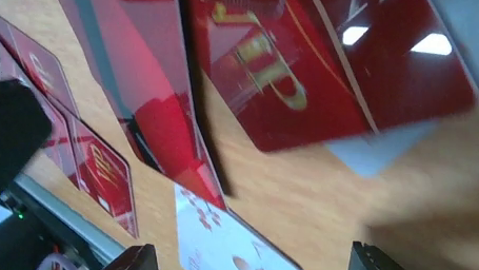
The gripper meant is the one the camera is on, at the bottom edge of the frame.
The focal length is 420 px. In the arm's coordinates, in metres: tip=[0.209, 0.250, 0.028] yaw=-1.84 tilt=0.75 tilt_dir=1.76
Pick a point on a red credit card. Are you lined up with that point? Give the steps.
Red credit card: at (39, 62)
Where the gripper would land if lowered vertically: (301, 213)
Gap right in the picture ≈ -0.129 m
Gap up in the picture ≈ -0.010 m, ignoring height (the point only appears above the landing spot because of the viewpoint)
Picture right, in the arm's axes = (cos(yaw), sin(yaw)) = (cos(-1.84), sin(-1.84)) = (-0.266, -0.964)
Picture up, in the arm's axes = (-sin(yaw), cos(yaw)) = (0.964, -0.266)
Move = gap right × picture right + gap up × picture up = -0.129 × (-0.266, -0.964) + (-0.010) × (0.964, -0.266) = (0.025, 0.127) m
Target = tip + move = (0.209, 0.250) + (0.025, 0.127) = (0.234, 0.377) m
Length of the move = √(0.025² + 0.127²) = 0.129 m
Lined up (within 0.02 m)? 0.129 ≥ 0.02, so no
